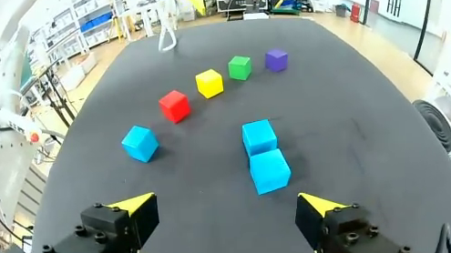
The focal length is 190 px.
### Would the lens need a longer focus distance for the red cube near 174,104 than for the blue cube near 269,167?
yes

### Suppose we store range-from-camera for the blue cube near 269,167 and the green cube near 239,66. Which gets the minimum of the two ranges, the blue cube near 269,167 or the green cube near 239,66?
the blue cube

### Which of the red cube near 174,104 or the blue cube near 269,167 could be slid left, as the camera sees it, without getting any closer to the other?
the red cube

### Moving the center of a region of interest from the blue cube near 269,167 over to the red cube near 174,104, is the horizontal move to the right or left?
left

